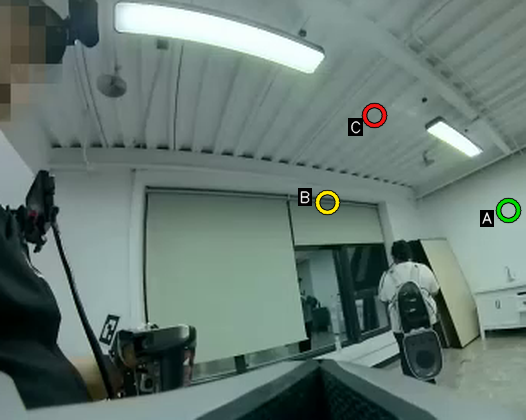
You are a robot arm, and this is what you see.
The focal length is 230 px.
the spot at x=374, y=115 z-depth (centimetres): 222
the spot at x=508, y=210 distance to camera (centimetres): 232
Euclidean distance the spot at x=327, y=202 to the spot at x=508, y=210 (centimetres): 299
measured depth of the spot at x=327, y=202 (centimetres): 347
